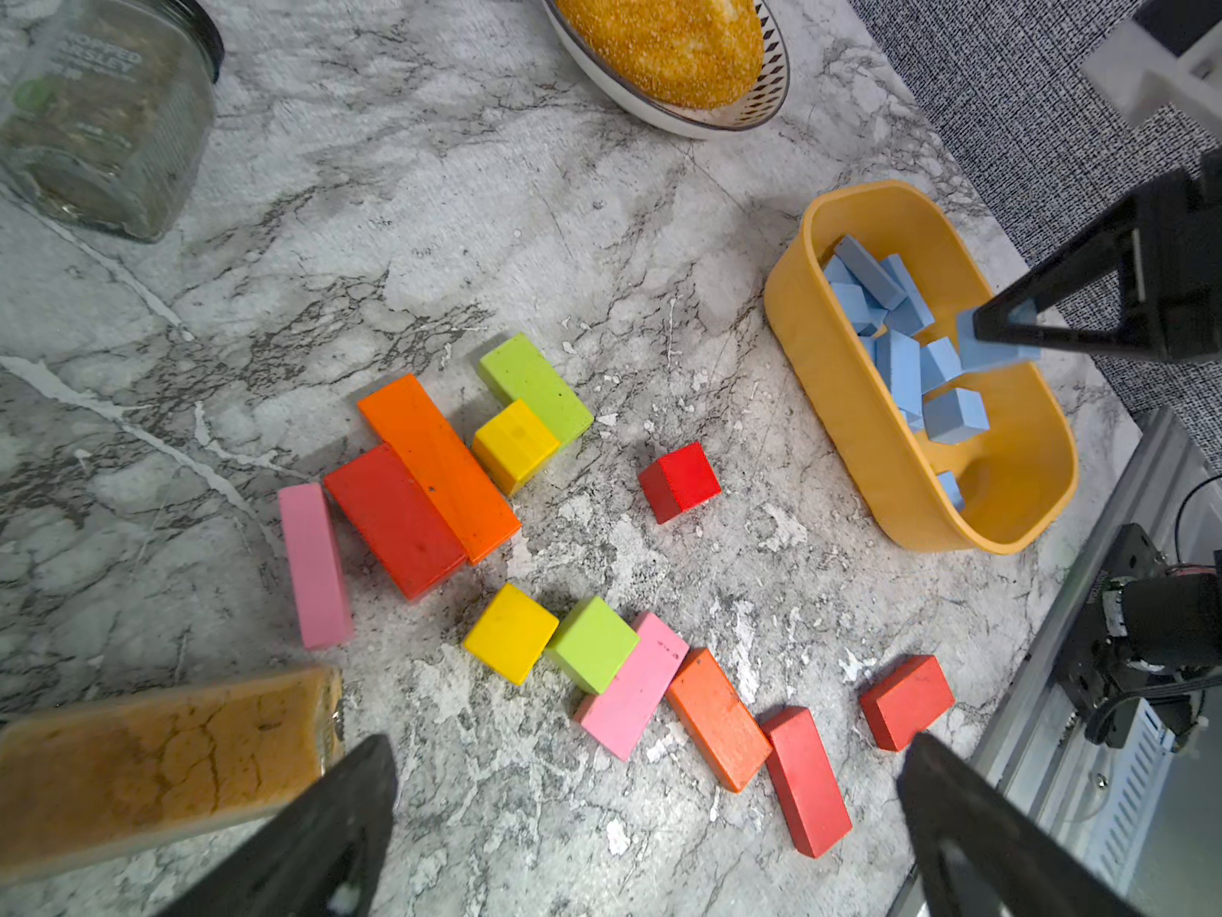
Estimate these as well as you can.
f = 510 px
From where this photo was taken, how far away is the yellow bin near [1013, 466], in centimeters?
38 cm.
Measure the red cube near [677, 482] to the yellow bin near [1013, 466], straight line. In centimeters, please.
Approximately 28 cm.
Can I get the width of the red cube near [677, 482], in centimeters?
About 4 cm, judging by the image.
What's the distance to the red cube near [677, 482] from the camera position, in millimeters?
Depth: 265 mm.
